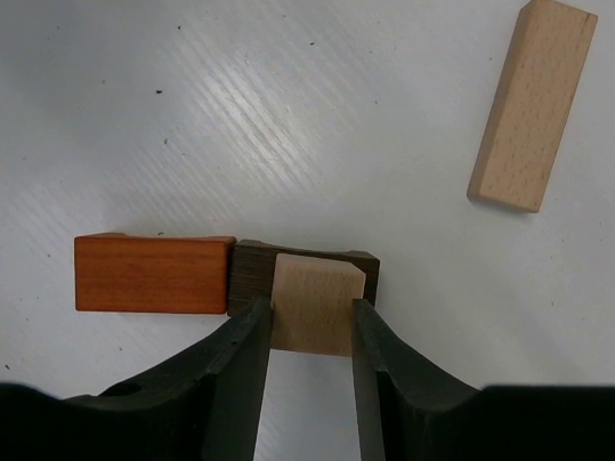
Edge to edge, the pale long block at (553, 32) spans 0.032 m.
The estimated length of the pale long block at (553, 32) is 0.088 m.
